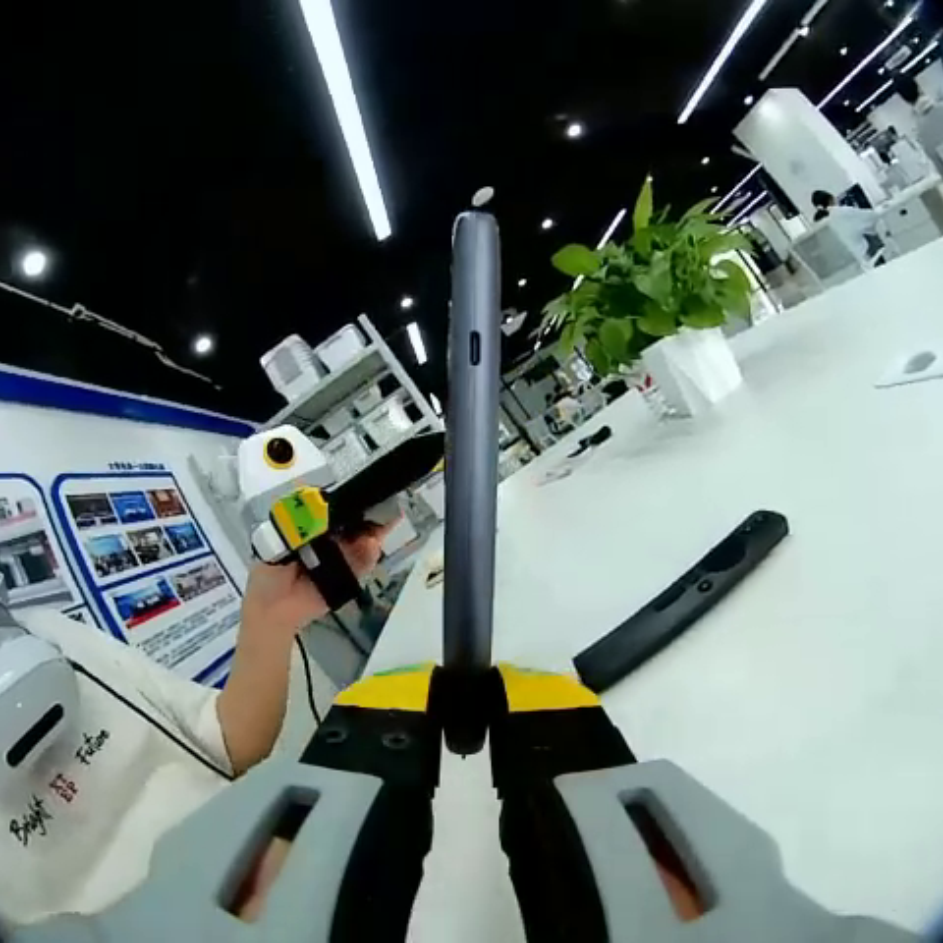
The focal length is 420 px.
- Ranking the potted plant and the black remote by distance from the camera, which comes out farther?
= potted plant
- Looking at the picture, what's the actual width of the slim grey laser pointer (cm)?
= 1.2
